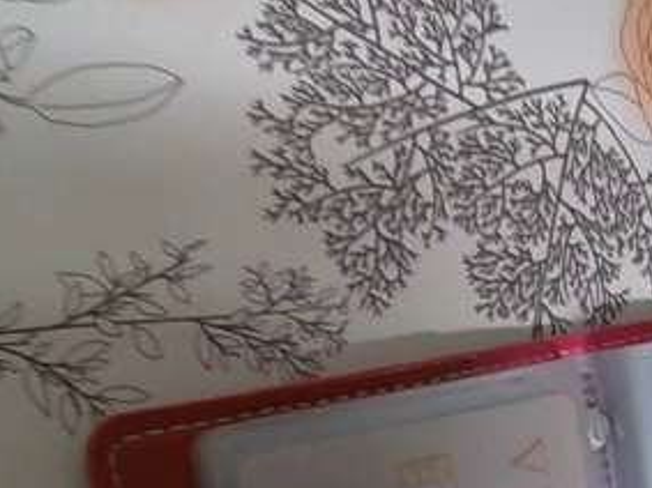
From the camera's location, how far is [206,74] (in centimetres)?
13.2

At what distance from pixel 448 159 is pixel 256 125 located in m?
0.032

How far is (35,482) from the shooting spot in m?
0.113

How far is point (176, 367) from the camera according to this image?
0.402 feet

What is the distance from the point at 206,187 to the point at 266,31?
0.084 ft

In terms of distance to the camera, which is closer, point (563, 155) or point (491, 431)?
point (491, 431)

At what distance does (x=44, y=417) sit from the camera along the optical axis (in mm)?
115

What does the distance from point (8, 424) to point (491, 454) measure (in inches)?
2.66

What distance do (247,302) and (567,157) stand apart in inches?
2.47

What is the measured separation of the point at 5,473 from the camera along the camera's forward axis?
0.366ft

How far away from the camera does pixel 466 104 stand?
148mm

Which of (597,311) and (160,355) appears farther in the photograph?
(597,311)

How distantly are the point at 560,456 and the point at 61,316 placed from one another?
0.076m

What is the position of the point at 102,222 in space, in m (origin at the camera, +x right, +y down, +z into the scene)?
(-0.030, -0.003, 0.122)

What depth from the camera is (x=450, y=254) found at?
0.142 meters

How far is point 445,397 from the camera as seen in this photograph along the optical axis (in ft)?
0.425

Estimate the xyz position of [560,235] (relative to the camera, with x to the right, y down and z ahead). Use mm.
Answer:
(40, -1, 151)

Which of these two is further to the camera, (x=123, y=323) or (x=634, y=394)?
(x=634, y=394)

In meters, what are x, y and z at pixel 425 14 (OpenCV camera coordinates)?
(0.016, -0.036, 0.148)

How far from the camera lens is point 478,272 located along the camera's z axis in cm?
14.4
